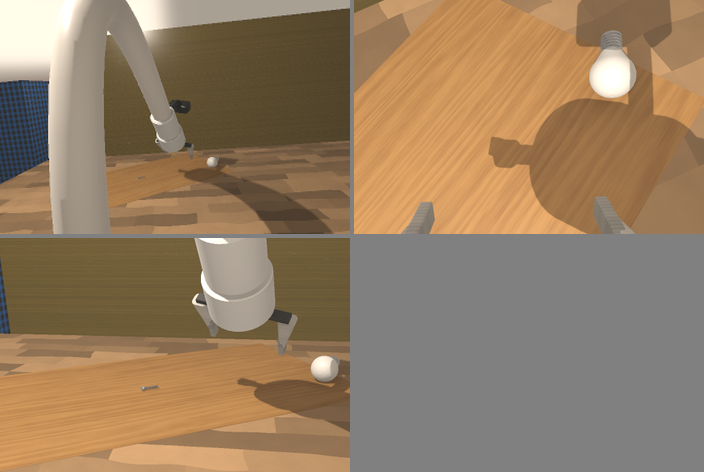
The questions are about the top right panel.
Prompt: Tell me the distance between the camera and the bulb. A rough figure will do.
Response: about 182 millimetres

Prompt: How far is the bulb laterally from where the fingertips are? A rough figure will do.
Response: right: 72 millimetres

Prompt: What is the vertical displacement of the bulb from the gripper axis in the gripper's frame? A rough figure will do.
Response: up: 58 millimetres

